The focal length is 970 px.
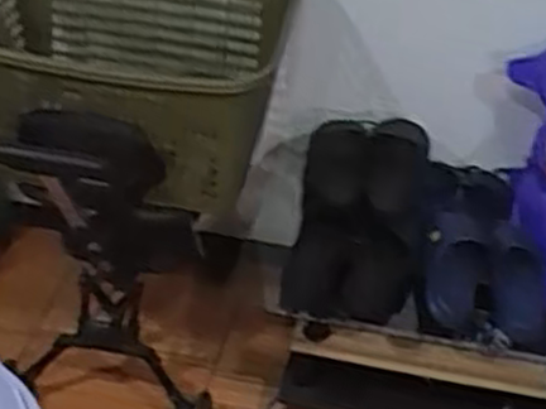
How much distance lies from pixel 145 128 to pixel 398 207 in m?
0.476

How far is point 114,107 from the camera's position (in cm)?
150.1

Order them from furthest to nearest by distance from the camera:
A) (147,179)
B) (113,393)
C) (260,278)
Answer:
1. (260,278)
2. (113,393)
3. (147,179)

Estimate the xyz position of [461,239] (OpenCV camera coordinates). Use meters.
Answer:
(0.331, 0.061, 1.693)

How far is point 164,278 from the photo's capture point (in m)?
2.135

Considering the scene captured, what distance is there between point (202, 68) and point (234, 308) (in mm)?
537

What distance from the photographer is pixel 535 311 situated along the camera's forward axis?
1.647 meters

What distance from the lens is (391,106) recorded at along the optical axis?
1910 millimetres

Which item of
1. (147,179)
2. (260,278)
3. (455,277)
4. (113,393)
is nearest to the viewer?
(147,179)

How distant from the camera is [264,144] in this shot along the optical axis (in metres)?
2.035

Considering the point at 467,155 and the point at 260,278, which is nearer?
the point at 467,155

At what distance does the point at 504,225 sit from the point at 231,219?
67.3cm

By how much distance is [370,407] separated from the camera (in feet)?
6.224

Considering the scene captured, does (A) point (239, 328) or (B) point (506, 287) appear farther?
(A) point (239, 328)

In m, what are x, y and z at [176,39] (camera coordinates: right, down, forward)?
(-0.178, -0.304, 1.814)

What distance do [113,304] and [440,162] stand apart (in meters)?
0.702

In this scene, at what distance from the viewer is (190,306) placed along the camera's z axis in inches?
82.44

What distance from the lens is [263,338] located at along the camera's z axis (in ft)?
6.574

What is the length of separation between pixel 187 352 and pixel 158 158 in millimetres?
631

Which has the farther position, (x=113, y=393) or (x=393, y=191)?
(x=113, y=393)

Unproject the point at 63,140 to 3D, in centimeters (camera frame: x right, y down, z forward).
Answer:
(-32.5, -9.9, 153.7)

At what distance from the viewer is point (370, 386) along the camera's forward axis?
1.886m

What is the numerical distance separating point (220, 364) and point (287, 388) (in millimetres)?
166
